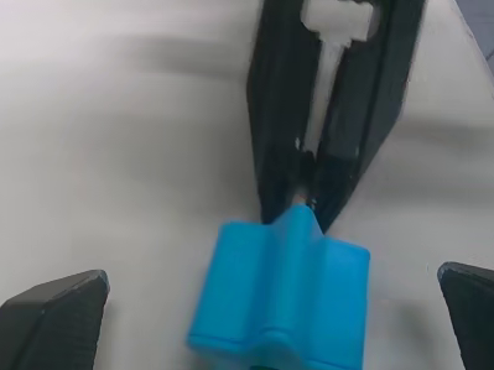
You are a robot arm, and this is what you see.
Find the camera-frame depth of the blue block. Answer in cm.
8.8 centimetres.
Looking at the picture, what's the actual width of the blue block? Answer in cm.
3.2 centimetres.
